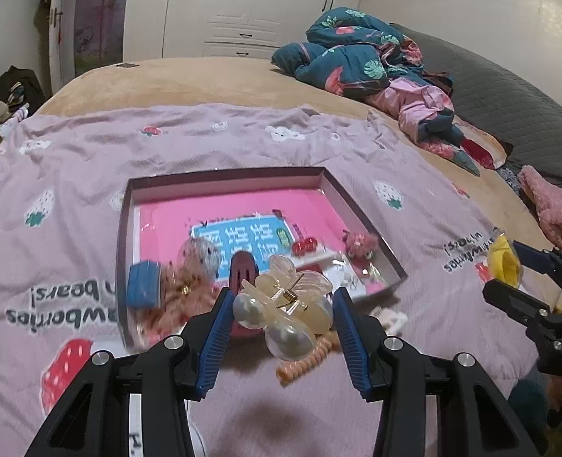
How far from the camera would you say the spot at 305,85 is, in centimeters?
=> 105.4
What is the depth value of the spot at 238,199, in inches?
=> 14.2
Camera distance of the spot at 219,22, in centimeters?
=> 177.3
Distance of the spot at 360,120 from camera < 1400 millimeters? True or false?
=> true
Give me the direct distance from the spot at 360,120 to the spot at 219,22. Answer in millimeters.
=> 2068
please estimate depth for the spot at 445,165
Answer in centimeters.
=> 72.4
